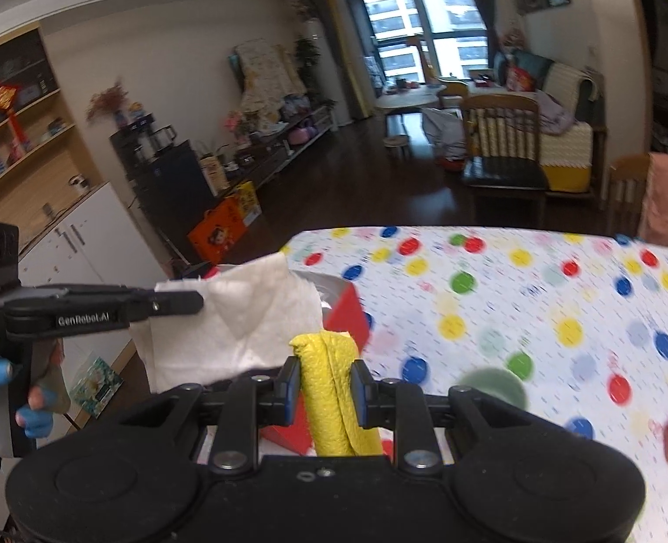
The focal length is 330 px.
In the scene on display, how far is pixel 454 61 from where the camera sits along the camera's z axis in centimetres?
378.5

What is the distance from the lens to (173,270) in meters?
2.271

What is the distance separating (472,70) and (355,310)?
4563 millimetres

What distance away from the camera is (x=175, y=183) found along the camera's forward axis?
2.072m

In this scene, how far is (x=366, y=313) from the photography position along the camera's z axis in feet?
1.678

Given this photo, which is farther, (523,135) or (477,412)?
(523,135)

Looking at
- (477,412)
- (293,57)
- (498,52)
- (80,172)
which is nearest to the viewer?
(477,412)

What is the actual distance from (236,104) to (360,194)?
1.740m

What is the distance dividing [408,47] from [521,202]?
3577 mm

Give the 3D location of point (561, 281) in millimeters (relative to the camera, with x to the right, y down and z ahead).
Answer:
(368, 10, 434)

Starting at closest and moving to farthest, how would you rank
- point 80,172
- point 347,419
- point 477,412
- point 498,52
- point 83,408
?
point 477,412
point 347,419
point 83,408
point 80,172
point 498,52

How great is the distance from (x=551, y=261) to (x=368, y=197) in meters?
2.048

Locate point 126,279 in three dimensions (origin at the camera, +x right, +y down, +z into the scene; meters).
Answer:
(-1.300, 0.034, 1.751)

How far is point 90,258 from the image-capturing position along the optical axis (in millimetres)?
1524

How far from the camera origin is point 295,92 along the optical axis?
3.680 m

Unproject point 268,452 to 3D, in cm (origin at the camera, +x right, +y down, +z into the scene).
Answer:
(-8.3, 22.9, 36.4)

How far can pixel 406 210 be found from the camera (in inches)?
84.34

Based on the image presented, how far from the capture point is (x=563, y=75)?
54.78 inches

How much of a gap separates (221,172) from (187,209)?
51.2 centimetres

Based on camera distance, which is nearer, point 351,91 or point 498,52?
point 498,52

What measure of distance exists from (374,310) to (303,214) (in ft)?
6.890

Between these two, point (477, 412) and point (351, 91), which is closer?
point (477, 412)

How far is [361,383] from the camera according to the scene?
0.113 metres
